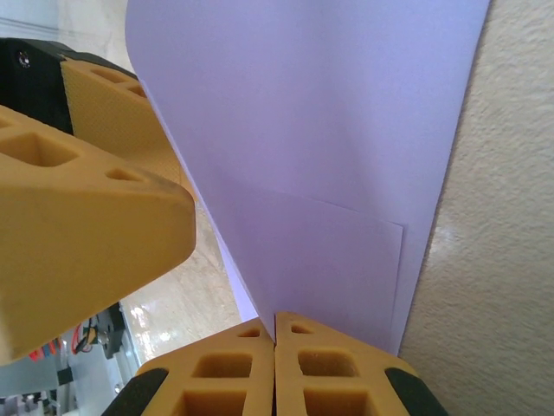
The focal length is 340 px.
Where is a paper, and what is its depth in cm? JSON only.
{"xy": [322, 100], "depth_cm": 8.8}
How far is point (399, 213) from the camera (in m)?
0.08
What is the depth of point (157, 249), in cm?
6.8
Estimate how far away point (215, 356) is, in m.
0.07
